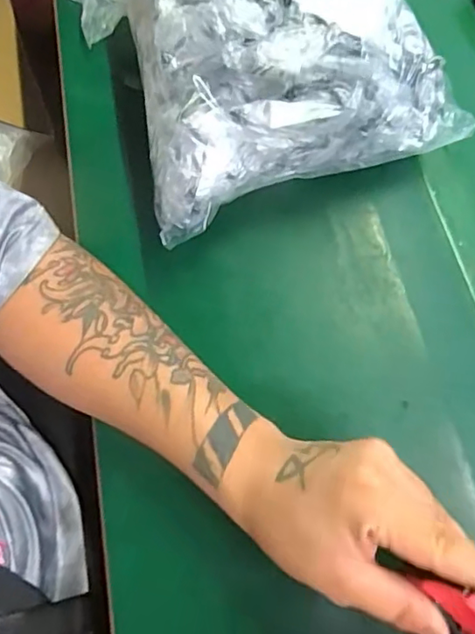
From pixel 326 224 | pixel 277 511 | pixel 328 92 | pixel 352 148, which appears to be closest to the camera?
pixel 277 511

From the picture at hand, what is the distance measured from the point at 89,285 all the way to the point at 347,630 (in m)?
0.272

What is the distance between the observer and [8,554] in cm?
40.8

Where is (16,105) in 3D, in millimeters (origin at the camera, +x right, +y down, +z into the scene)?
(-339, -325, 815)

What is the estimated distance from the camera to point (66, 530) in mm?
475

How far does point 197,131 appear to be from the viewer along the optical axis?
0.374m

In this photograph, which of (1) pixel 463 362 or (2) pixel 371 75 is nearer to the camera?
(2) pixel 371 75

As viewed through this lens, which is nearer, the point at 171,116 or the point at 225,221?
the point at 171,116

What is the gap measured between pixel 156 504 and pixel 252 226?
221mm

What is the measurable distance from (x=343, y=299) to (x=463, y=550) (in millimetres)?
193

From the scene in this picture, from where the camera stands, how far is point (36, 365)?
39.8 centimetres

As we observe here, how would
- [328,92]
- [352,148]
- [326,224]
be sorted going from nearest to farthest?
1. [328,92]
2. [352,148]
3. [326,224]

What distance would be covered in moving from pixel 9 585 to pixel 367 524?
24.4 cm

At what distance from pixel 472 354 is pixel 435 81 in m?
0.210

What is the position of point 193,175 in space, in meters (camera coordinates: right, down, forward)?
(-0.031, -0.102, 0.387)

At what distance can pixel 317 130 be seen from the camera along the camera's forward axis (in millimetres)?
381

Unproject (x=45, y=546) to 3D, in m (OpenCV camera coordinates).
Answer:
(-0.137, 0.160, 0.445)

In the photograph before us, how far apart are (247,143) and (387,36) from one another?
13.5 centimetres

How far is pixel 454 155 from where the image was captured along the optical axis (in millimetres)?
477

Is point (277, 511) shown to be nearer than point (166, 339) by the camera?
Yes

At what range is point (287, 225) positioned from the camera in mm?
463

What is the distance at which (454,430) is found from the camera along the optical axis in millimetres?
410

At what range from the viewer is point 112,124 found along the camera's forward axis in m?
0.507
